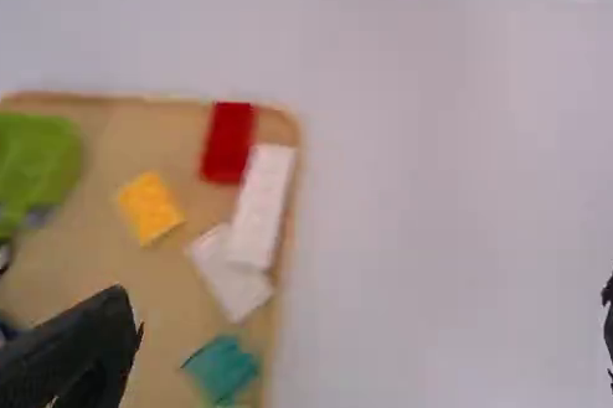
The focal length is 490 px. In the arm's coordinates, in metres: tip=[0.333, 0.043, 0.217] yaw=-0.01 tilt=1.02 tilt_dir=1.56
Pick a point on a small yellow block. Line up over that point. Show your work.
Small yellow block: at (144, 199)
Where the gripper would land: (369, 400)
Gap right in the image ≈ -0.163 m
Gap up in the image ≈ 0.127 m
Image right, in the arm's axes = (cos(yaw), sin(yaw)) = (cos(-0.01), sin(-0.01)) = (1.000, -0.010)
Image up, in the arm's axes = (-sin(yaw), cos(yaw)) = (0.010, 1.000)
Move = gap right × image right + gap up × image up = -0.163 × (1.000, -0.010) + 0.127 × (0.010, 1.000) = (-0.162, 0.129) m
New position = tip + move = (0.333, 0.043) + (-0.162, 0.129) = (0.171, 0.172) m
Distance to move = √((-0.162)² + 0.129²) = 0.207 m
Already lined up (within 0.02 m)? 0.207 ≥ 0.02, so no
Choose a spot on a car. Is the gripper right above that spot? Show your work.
Car: at (24, 158)
Where the gripper would land: (369, 400)
Gap right in the image ≈ -0.262 m
Gap up in the image ≈ 0.159 m
Image right, in the arm's axes = (cos(yaw), sin(yaw)) = (cos(-0.01), sin(-0.01)) = (1.000, -0.010)
Image up, in the arm's axes = (-sin(yaw), cos(yaw)) = (0.010, 1.000)
Move = gap right × image right + gap up × image up = -0.262 × (1.000, -0.010) + 0.159 × (0.010, 1.000) = (-0.260, 0.162) m
New position = tip + move = (0.333, 0.043) + (-0.260, 0.162) = (0.073, 0.205) m
Distance to move = √((-0.260)² + 0.162²) = 0.306 m
Lined up (within 0.02 m)? 0.306 ≥ 0.02, so no
